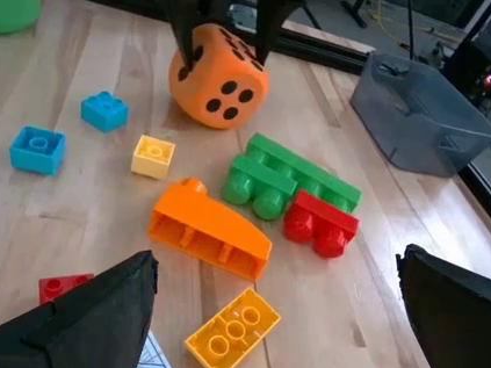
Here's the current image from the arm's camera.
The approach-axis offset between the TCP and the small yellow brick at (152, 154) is 23.4 cm.
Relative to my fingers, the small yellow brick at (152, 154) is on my left.
